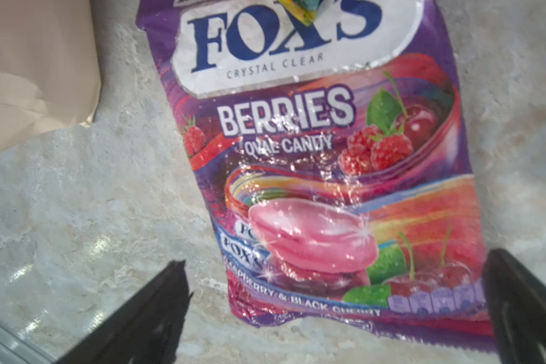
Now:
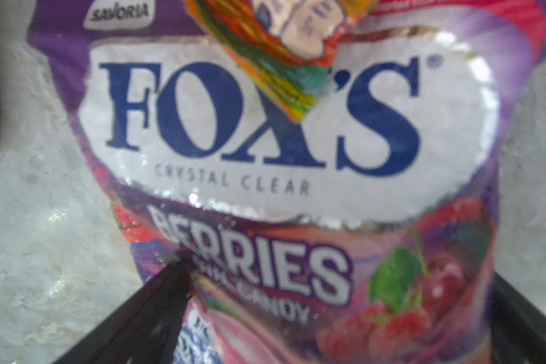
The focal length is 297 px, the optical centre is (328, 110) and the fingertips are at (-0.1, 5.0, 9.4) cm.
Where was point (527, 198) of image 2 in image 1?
[476, 97]
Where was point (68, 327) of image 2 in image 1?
[135, 268]
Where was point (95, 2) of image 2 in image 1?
out of view
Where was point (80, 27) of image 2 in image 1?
[171, 7]
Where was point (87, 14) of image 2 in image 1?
[175, 0]
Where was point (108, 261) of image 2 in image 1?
[171, 197]
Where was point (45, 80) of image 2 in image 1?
[136, 50]
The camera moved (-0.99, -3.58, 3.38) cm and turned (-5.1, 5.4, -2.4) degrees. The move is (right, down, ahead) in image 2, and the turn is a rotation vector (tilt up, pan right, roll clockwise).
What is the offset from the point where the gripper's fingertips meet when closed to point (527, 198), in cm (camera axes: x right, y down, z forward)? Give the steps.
In image 1: (476, 97)
Lens distortion: small
With the camera's turn undone = (476, 97) rotated by (5.1, -5.4, 2.4) degrees = (444, 77)
Shift in y = 77 - 198 = -121 px
Pixels from centre = 77 - 110 = -33 px
Depth = (focal length · move down - pixels from centre · move ahead) / shift = (297 · (-3.58) - (-33) · 3.38) / (-121) = (-1063.26 - (-111.54)) / (-121) = -951.72 / (-121) = 7.9 cm
Right of the camera = (x - centre x) · depth / focal length = (527 - 328) · 7.9 / 297 = 5.3 cm
Down from the camera = (y - centre y) · depth / focal length = (198 - 110) · 7.9 / 297 = 2.3 cm
From the fingertips = (right, down, depth) - fingertips = (5.3, 2.3, 7.9) - (-0.1, 5.0, 9.4) = (5.4, -2.7, -1.5) cm
If I closed now, would that point be between the fingertips? no
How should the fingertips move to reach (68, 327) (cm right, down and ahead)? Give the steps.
In image 1: (135, 268)
Lens distortion: small
With the camera's turn undone = (135, 268) rotated by (5.1, -5.4, 2.4) degrees = (96, 236)
Shift in y = 236 - 327 = -91 px
Pixels from centre = 236 - 110 = 126 px
Depth = (focal length · move down - pixels from centre · move ahead) / shift = (297 · (-3.58) - 126 · 3.38) / (-91) = (-1063.26 - 425.88) / (-91) = -1489.14 / (-91) = 16.4 cm
Right of the camera ≈ -14.4 cm
Down from the camera ≈ 11.3 cm
From the fingertips = (right, down, depth) - fingertips = (-14.4, 11.3, 16.4) - (-0.1, 5.0, 9.4) = (-14.3, 6.3, 7.0) cm
If I closed now, would that point be between the fingertips? no
